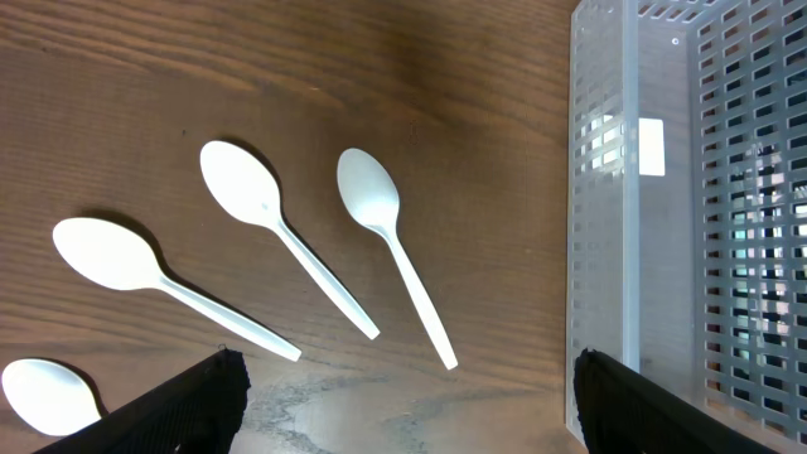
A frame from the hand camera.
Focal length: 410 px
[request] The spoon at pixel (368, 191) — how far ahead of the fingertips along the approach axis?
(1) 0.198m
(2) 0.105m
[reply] 1
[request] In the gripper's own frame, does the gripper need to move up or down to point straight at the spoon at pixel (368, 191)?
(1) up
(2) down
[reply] 2
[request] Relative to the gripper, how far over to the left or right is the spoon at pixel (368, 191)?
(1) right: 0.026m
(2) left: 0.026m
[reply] 2
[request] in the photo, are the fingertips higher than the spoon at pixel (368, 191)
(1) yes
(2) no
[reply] 2
